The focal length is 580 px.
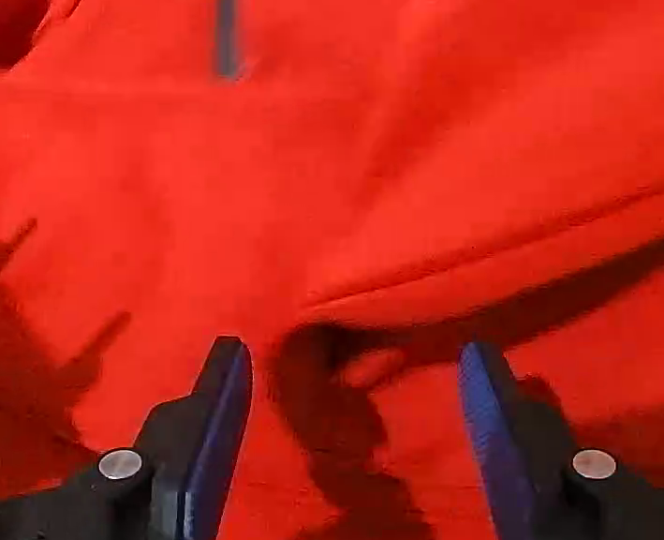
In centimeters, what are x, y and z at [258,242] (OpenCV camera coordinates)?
(-2.4, -0.9, 18.4)

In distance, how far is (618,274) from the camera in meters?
0.142

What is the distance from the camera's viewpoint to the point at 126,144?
0.219 metres

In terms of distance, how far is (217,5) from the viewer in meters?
0.219

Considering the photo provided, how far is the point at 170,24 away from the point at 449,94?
0.437ft

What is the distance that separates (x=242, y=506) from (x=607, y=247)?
4.78 inches

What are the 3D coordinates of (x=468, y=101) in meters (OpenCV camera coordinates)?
(0.041, -0.050, 0.165)

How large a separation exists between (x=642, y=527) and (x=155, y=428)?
75 mm

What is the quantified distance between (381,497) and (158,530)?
8.6 centimetres

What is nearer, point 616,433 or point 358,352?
point 616,433

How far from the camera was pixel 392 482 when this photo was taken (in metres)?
0.147

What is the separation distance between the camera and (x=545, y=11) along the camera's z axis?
6.37 inches

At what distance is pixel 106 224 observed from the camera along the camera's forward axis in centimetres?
20.7

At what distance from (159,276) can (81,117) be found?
100mm

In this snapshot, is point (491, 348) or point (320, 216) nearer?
point (491, 348)

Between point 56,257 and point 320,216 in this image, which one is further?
point 56,257

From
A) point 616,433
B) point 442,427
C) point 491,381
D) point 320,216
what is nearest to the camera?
point 491,381

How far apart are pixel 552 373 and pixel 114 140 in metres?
0.187

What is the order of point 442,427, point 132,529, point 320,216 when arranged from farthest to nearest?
point 320,216, point 442,427, point 132,529

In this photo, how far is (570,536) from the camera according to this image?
6.8cm

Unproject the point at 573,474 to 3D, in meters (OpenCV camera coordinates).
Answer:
(0.034, 0.030, 0.074)

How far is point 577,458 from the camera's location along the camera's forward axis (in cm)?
7.7

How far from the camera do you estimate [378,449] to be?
0.501 feet
